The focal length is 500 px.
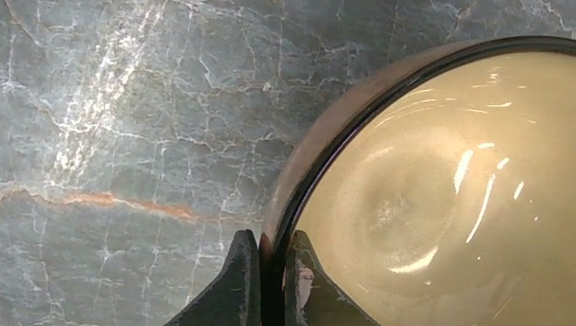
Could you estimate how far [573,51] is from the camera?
0.125 m

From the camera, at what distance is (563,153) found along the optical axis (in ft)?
0.531

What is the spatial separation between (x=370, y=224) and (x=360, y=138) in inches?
1.36

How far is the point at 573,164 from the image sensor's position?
0.530 ft

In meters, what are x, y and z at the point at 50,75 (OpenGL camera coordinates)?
(-0.092, 0.034, -0.193)

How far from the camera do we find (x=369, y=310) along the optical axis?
18.2 centimetres

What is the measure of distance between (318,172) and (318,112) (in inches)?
3.84

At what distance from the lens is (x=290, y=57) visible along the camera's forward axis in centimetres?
20.1

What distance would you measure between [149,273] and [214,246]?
0.031 meters

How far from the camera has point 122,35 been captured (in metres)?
0.192

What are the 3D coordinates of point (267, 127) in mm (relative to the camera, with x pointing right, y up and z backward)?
(-8, 14, -208)

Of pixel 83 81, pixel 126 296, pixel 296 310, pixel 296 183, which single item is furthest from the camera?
pixel 126 296

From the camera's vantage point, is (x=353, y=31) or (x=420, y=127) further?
(x=353, y=31)

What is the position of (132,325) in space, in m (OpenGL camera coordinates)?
(-0.071, -0.074, -0.224)

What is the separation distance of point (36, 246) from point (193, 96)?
9.4 centimetres

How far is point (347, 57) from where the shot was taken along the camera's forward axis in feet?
0.669

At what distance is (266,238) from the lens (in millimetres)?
126

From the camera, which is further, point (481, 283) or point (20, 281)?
point (20, 281)

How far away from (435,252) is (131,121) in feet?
0.424

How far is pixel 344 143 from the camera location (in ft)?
0.371

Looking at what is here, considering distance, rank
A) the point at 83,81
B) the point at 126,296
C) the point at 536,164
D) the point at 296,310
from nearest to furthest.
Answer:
1. the point at 296,310
2. the point at 536,164
3. the point at 83,81
4. the point at 126,296

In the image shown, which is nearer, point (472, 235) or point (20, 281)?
point (472, 235)

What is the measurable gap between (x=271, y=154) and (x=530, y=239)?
0.340ft
